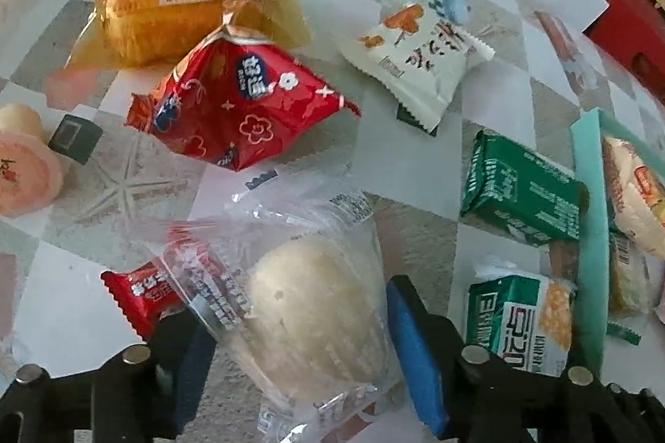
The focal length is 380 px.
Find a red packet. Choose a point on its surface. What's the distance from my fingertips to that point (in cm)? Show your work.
Where the fingertips would meet: pixel (301, 285), depth ≈ 13.1 cm
Red packet: pixel (236, 102), depth ≈ 12.8 cm
Forward = object depth - fingertip depth = 12.8 - 13.1 = -0.3 cm
Right of the fingertips ≈ -2.2 cm
Down from the fingertips ≈ -6.5 cm
Straight-line distance = √(forward² + right² + down²) = √((-0.3)² + (-2.2)² + (-6.5)²) = 6.9 cm
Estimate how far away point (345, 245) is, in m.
0.114
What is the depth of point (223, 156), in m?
0.133
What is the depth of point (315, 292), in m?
0.104
